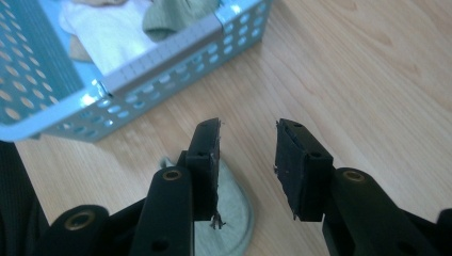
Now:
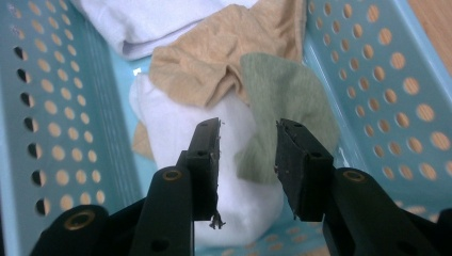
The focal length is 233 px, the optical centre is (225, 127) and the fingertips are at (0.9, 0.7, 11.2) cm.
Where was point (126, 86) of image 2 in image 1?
[52, 11]
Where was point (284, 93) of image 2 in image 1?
out of view
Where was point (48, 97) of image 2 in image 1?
out of view
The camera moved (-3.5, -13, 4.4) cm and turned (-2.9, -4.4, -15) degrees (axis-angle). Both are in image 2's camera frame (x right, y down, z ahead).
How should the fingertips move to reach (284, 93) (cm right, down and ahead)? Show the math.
In image 1: out of view, so can't triangulate
Estimated depth ≈ 14.3 cm
Right of the camera = (x - centre x) · depth / focal length = (284 - 225) · 14.3 / 233 = 3.6 cm
Down from the camera = (y - centre y) · depth / focal length = (93 - 127) · 14.3 / 233 = -2.1 cm
From the fingertips = (right, down, depth) - fingertips = (3.6, -2.1, 14.3) - (0.9, 0.7, 11.2) = (2.7, -2.8, 3.1) cm
Would closing now pinch that exact spot? no
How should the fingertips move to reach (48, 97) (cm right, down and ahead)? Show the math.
In image 1: out of view, so can't triangulate
Estimated depth ≈ 14.5 cm
Right of the camera ≈ -11.2 cm
Down from the camera ≈ -1.9 cm
From the fingertips = (right, down, depth) - fingertips = (-11.2, -1.9, 14.5) - (0.9, 0.7, 11.2) = (-12.1, -2.6, 3.3) cm
Would closing now pinch that exact spot? no
